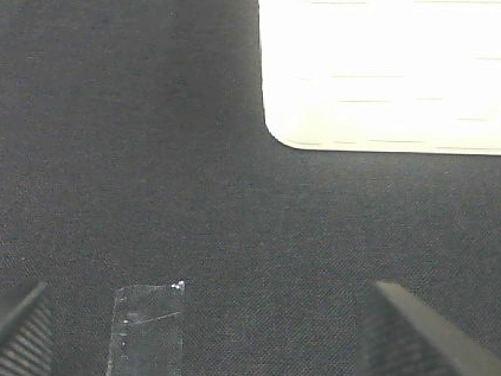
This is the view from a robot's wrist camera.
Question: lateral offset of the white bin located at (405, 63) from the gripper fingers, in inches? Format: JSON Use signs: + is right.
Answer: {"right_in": 4.9}

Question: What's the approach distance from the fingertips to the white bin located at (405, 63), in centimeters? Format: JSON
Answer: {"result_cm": 25.1}

